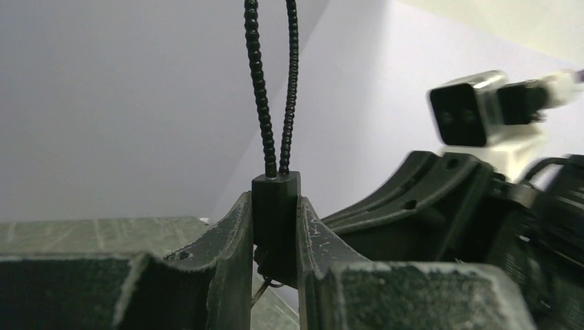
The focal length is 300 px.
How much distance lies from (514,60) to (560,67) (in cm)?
8.6

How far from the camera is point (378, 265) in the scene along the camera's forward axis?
3.4 centimetres

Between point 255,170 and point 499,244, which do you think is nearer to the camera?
point 499,244

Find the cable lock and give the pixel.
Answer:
[275, 196]

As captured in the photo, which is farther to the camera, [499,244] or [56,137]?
[56,137]

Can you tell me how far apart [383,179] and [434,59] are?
337 millimetres

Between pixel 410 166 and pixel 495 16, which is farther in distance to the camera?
pixel 495 16

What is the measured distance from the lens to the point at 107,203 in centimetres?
70.1

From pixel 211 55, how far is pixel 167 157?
0.924 feet

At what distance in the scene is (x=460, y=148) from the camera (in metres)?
0.192

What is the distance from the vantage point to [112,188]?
2.265 feet

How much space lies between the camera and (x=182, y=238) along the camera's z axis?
81.4cm

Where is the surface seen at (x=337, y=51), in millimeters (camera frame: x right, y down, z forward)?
(137, -344, 886)

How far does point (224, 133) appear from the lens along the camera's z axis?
875 mm

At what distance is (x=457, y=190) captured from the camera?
151 millimetres

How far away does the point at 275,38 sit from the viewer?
32.92 inches

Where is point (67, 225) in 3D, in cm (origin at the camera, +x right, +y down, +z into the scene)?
(-47.8, 12.5, 62.9)

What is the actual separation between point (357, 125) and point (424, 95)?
0.603 feet
